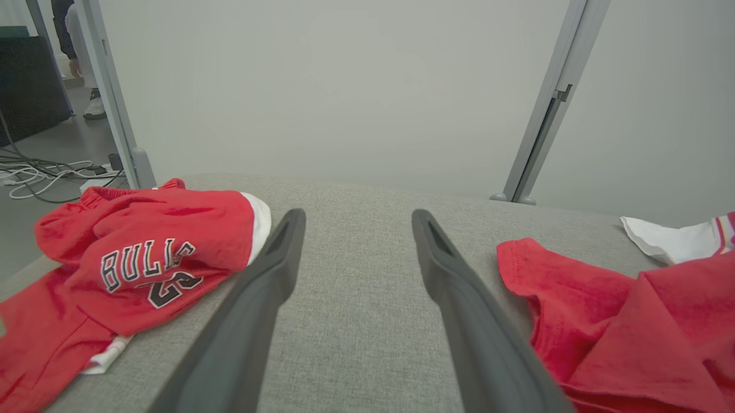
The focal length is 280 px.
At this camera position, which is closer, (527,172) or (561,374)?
(561,374)

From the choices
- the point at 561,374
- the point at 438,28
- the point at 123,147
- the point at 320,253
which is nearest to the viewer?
the point at 561,374

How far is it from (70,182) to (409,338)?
1358 millimetres

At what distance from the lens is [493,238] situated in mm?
304

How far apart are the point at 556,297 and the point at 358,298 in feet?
0.504

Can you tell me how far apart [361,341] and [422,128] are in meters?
0.526

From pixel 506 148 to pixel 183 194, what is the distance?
62.3cm

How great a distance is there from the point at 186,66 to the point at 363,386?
73.5cm

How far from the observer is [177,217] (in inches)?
7.86

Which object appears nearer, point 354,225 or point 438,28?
point 354,225

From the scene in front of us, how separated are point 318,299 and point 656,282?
9.12 inches

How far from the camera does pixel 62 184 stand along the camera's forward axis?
956mm

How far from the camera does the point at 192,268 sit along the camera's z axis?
0.638 feet

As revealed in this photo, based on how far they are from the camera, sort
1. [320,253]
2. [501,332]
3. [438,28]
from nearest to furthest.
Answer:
[501,332] → [320,253] → [438,28]

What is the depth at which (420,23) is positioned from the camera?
0.535 meters

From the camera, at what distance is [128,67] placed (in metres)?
0.638

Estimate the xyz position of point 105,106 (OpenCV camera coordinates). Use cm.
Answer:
(-70.5, -25.0, 73.0)

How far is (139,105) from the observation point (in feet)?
2.235

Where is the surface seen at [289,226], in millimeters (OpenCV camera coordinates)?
(-26, 9, 94)

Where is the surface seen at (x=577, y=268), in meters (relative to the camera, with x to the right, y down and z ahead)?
(0.180, 0.060, 0.239)

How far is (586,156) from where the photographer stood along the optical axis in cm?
61.9

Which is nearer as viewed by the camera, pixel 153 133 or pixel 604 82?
pixel 604 82

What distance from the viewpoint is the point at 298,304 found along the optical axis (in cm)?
21.0
